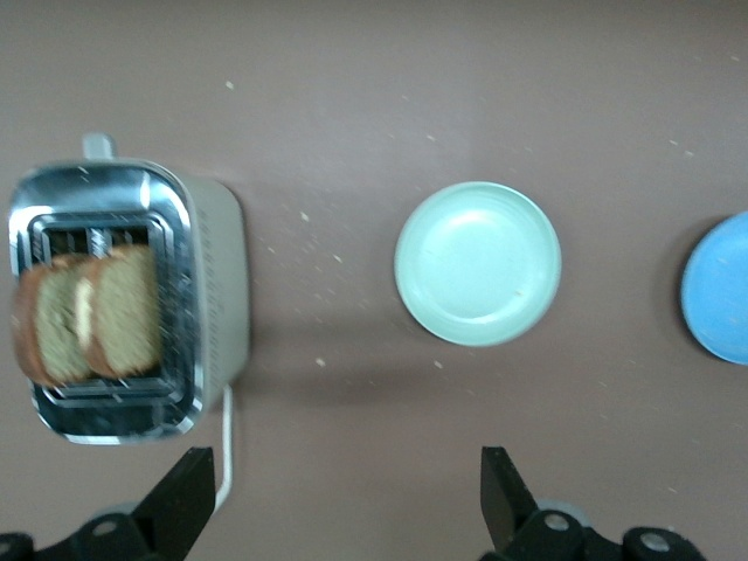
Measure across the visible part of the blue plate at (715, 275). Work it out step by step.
True size: about 16.1 cm
Opposite edges: (714, 228), (714, 353)
Size in pixels = 353 - 228 = 125 px
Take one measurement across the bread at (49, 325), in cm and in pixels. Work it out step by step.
True size: about 9.7 cm
Opposite edges: (49, 266), (51, 386)
Size in pixels = sqrt((51 - 49)^2 + (386 - 266)^2) = 120 px
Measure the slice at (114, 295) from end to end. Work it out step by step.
True size: about 10.7 cm
Opposite edges: (112, 249), (120, 377)
Size in pixels = sqrt((120 - 112)^2 + (377 - 249)^2) = 128 px
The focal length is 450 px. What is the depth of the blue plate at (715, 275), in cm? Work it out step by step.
Depth = focal length * true size / size in pixels = 450 * 16.1 / 125 = 58.0 cm
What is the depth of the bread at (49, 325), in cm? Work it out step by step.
Depth = focal length * true size / size in pixels = 450 * 9.7 / 120 = 36.4 cm
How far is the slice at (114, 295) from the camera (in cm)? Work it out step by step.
Depth = focal length * true size / size in pixels = 450 * 10.7 / 128 = 37.6 cm
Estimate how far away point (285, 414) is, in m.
0.596
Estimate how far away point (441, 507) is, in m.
0.620
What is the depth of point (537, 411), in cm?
60.6
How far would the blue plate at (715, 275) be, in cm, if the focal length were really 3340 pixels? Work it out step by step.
Depth = focal length * true size / size in pixels = 3340 * 16.1 / 125 = 430.2 cm
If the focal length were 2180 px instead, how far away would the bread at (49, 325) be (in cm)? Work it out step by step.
Depth = focal length * true size / size in pixels = 2180 * 9.7 / 120 = 176.2 cm
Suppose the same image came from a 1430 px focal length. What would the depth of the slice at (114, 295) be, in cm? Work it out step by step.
Depth = focal length * true size / size in pixels = 1430 * 10.7 / 128 = 119.5 cm
